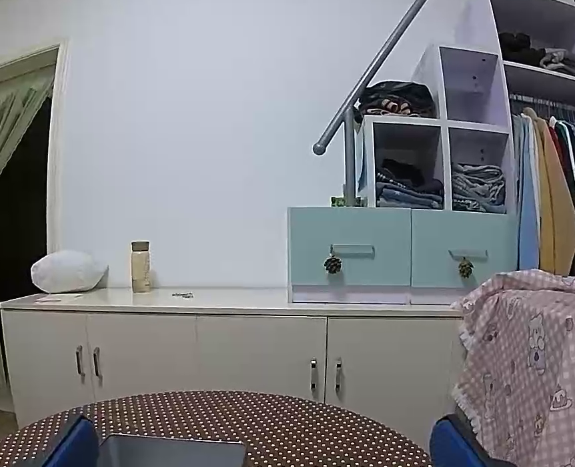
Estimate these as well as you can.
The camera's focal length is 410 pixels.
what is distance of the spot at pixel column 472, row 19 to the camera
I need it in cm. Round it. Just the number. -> 137
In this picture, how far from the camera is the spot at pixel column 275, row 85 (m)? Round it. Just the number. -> 1.62
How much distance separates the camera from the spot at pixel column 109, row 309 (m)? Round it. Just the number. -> 1.17
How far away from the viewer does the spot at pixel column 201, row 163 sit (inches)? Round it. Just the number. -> 64
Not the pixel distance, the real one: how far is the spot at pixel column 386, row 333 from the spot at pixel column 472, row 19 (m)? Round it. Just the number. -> 1.27
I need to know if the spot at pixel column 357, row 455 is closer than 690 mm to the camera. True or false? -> True.
